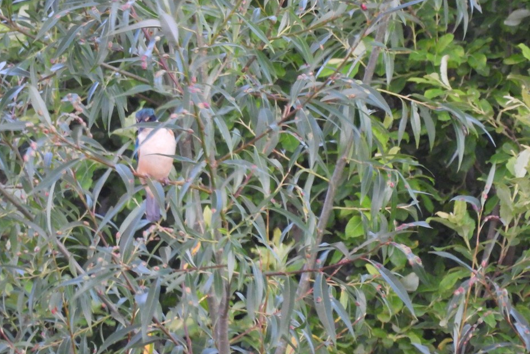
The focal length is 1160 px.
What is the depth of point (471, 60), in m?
2.466
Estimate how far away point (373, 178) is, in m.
1.919
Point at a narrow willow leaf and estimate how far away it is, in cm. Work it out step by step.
Location: (324, 306)
Edge pixels: (317, 273), (334, 344)
Apparent span = sqrt((334 - 317)**2 + (344 - 273)**2) = 73 px
True span ~ 10.8 cm
Depth = focal length * true span / apparent span = 1160 * 10.8 / 73 = 171.6 cm
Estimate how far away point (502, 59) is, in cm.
254.5
